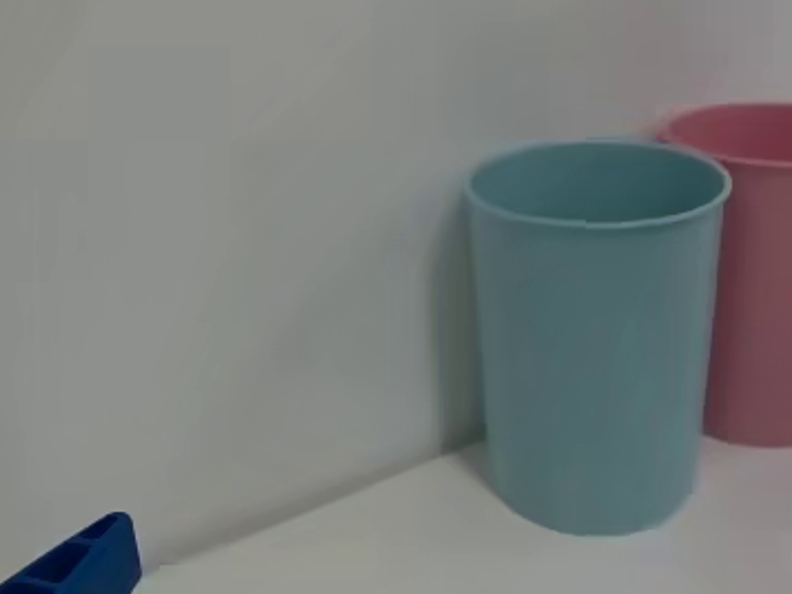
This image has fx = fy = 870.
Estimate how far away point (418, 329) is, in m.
0.623
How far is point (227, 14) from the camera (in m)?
0.484
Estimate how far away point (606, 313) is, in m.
0.507
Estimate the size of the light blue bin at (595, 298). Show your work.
Actual span ≈ 26.9 cm
Edge pixels: (597, 142), (597, 533)
Span in pixels = 533 - 142 = 391 px
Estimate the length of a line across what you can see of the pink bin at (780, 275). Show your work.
Actual span ≈ 26.9 cm
Edge pixels: (780, 105), (780, 444)
Span in pixels = 444 - 105 = 339 px
